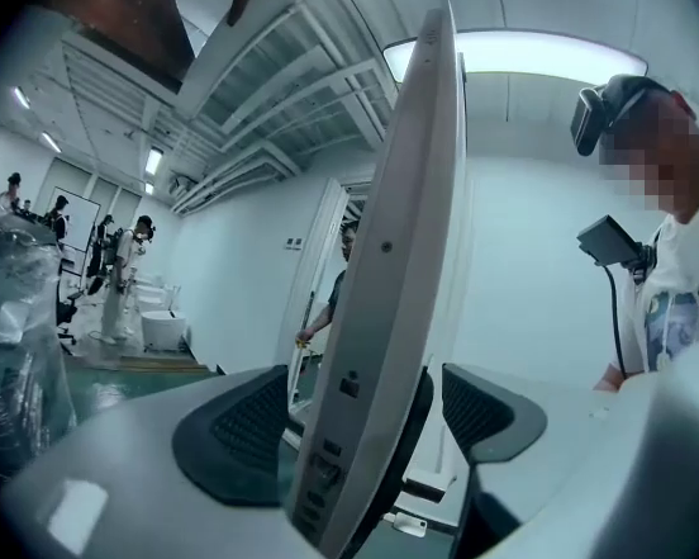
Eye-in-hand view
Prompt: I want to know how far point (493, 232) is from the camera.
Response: Somewhere near 800 mm.

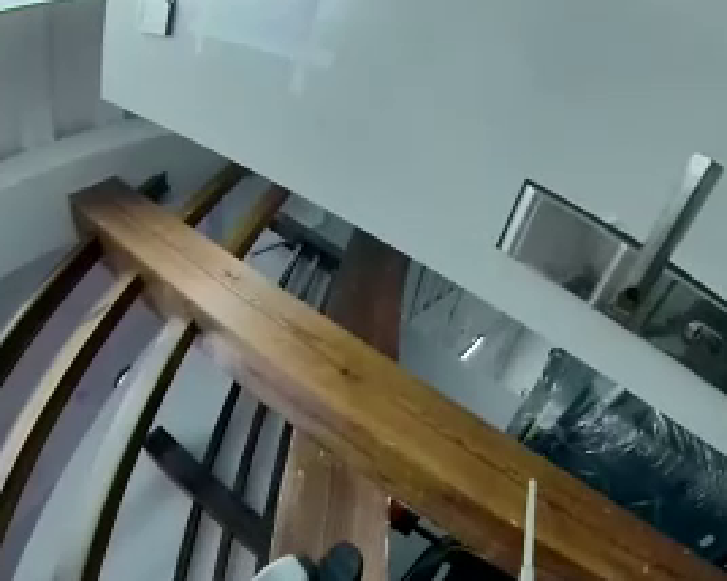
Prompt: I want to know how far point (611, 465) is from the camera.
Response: Somewhere near 857 mm.

